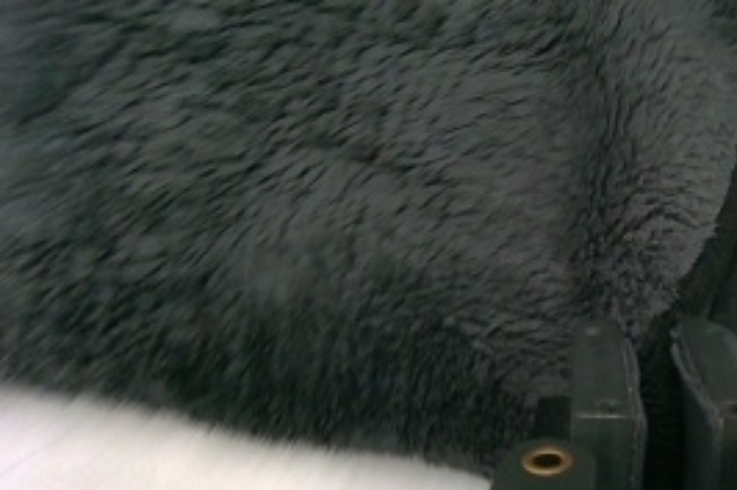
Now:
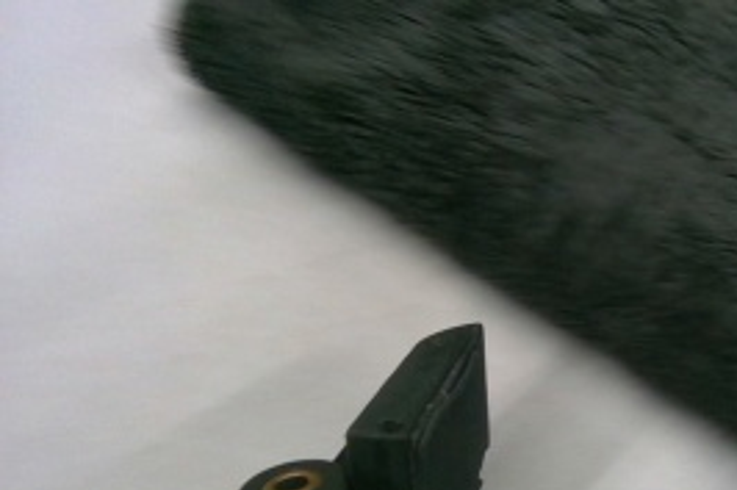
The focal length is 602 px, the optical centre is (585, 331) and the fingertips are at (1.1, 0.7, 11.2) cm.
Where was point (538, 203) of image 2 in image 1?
[211, 335]
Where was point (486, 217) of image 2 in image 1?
[161, 386]
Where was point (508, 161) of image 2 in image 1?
[157, 296]
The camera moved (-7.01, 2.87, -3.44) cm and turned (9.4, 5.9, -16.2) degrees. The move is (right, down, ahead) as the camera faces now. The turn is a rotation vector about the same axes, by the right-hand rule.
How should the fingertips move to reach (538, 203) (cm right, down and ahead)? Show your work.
In image 1: (211, 335)
Lens distortion: small
With the camera's turn undone = (211, 335) rotated by (-9.4, -5.9, 16.2) degrees = (120, 315)
Parallax in x = 120 - 538 = -418 px
Pixels from centre = 120 - 585 = -465 px
Depth = (focal length * move right - pixels from centre * move ahead) / parallax = (602 * (-7.01) - (-465) * (-3.44)) / (-418) = (-4220.02 - 1599.6) / (-418) = -5819.62 / (-418) = 13.9 cm
Right of the camera = (x - centre x) * depth / focal length = (538 - 585) * 13.9 / 602 = -1.1 cm
Down from the camera = (y - centre y) * depth / focal length = (203 - 331) * 13.9 / 602 = -3.0 cm
Offset = (right, down, depth) - fingertips = (-1.1, -3.0, 13.9) - (1.1, 0.7, 11.2) = (-2.2, -3.7, 2.7) cm
Is that point where the fingertips would close? no
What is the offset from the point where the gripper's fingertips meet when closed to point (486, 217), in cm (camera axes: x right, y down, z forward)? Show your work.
In image 1: (161, 386)
Lens distortion: small
With the camera's turn undone = (161, 386) rotated by (-9.4, -5.9, 16.2) degrees = (42, 352)
Parallax in x = 42 - 486 = -444 px
Pixels from centre = 42 - 585 = -543 px
Depth = (focal length * move right - pixels from centre * move ahead) / parallax = (602 * (-7.01) - (-543) * (-3.44)) / (-444) = (-4220.02 - 1867.92) / (-444) = -6087.94 / (-444) = 13.7 cm
Right of the camera = (x - centre x) * depth / focal length = (486 - 585) * 13.7 / 602 = -2.3 cm
Down from the camera = (y - centre y) * depth / focal length = (217 - 331) * 13.7 / 602 = -2.6 cm
Offset = (right, down, depth) - fingertips = (-2.3, -2.6, 13.7) - (1.1, 0.7, 11.2) = (-3.4, -3.3, 2.5) cm
Is that point where the fingertips would close? no
